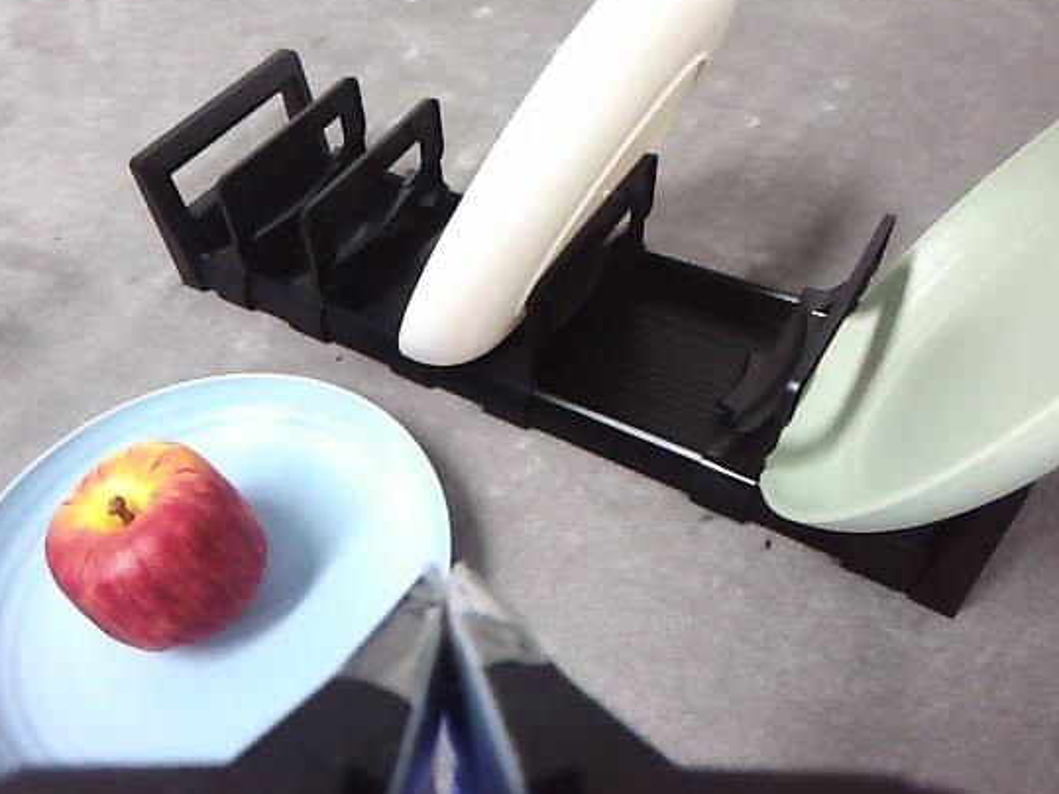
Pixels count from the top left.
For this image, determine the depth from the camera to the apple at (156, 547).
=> around 0.293 m
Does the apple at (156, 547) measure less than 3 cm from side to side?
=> no
